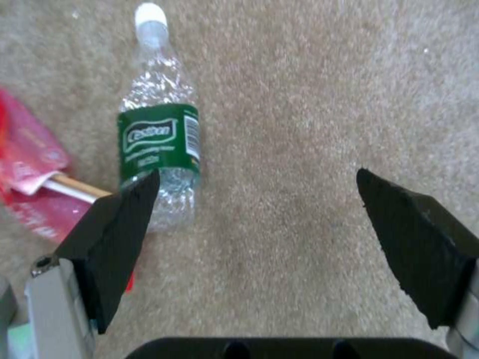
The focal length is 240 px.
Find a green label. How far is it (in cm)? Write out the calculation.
Position in the image: (158, 136)
Endpoints: (119, 145), (199, 136)
Size in pixels = sqrt((199 - 119)^2 + (145 - 136)^2) = 81 px
True size: about 6.7 cm
Depth = focal length * true size / size in pixels = 240 * 6.7 / 81 = 19.9 cm
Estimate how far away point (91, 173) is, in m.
0.231
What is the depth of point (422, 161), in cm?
24.2
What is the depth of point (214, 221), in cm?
22.4
